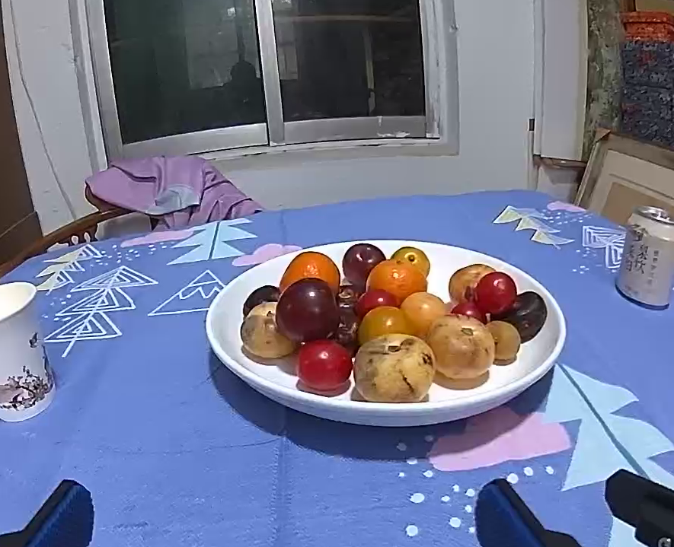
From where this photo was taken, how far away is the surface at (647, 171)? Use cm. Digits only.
122.6
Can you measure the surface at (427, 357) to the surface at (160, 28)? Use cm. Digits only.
151.9
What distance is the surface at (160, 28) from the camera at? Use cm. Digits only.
132.9
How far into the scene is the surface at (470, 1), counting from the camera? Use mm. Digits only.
1322
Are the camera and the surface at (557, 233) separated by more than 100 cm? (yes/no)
no
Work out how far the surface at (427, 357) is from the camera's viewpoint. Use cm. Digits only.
24.9
